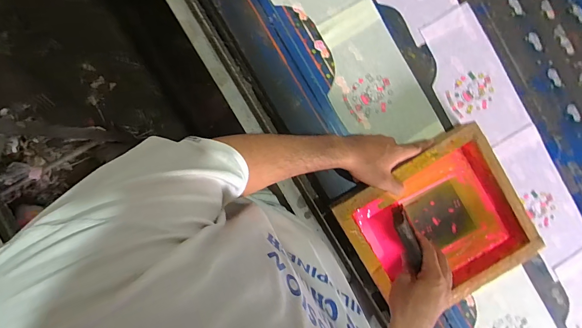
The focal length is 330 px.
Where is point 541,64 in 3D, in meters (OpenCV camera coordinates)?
(0.471, -0.186, 0.616)

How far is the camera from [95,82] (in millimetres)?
1528

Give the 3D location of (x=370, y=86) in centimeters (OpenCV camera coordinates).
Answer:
(14.3, -14.0, 59.0)

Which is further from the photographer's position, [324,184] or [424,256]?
[324,184]

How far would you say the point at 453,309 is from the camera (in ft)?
2.01

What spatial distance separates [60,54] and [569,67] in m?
1.83

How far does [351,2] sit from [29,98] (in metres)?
1.67

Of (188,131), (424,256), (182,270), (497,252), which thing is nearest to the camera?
(182,270)

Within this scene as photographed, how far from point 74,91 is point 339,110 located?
57.97 inches

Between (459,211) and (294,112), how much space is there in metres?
0.36

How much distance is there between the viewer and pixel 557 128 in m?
0.61

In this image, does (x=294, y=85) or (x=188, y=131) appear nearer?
(x=294, y=85)

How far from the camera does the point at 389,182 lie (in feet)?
1.73

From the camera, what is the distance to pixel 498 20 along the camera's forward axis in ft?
1.98

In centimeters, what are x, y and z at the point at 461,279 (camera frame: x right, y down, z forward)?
(29.5, 19.8, 56.4)

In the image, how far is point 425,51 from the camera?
1.951 feet

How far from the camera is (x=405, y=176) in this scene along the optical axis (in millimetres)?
552

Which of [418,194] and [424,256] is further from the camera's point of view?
[418,194]

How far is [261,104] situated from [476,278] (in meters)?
0.50

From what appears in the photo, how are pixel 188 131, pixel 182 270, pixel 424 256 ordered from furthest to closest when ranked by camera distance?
pixel 188 131 → pixel 424 256 → pixel 182 270

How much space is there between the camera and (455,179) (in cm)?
60.0

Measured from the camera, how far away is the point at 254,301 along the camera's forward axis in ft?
0.72

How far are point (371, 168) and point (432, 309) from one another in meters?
0.22
